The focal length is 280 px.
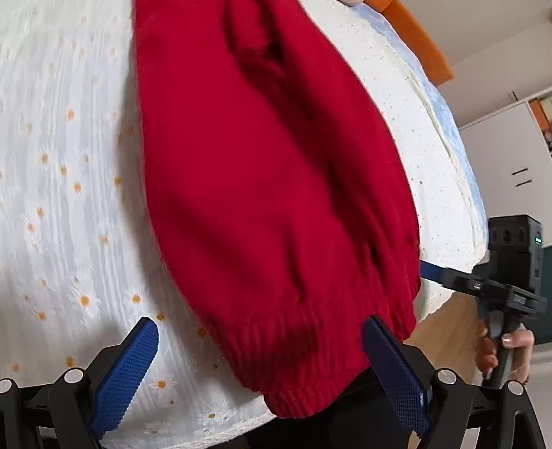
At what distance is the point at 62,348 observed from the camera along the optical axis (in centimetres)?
11.0

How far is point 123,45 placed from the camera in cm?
18.0

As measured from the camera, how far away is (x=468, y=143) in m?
1.600

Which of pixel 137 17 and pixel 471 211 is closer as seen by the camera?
pixel 137 17

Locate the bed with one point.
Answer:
[6, 159]

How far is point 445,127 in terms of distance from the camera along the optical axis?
0.727 metres

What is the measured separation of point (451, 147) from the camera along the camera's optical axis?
707 mm

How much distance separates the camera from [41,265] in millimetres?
109

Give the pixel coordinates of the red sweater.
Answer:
[268,150]

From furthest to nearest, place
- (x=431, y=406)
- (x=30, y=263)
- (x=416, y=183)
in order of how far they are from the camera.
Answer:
(x=416, y=183) → (x=30, y=263) → (x=431, y=406)

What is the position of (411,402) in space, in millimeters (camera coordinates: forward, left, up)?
(68, -45, -56)

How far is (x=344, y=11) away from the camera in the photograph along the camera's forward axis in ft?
1.946

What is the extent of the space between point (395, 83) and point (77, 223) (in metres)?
0.680

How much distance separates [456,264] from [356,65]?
443 millimetres

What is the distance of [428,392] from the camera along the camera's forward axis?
0.064 meters

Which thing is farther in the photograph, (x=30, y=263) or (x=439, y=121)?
(x=439, y=121)

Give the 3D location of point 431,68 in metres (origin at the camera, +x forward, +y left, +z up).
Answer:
(0.880, -0.649, 0.649)

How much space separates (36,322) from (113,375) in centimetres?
9.0
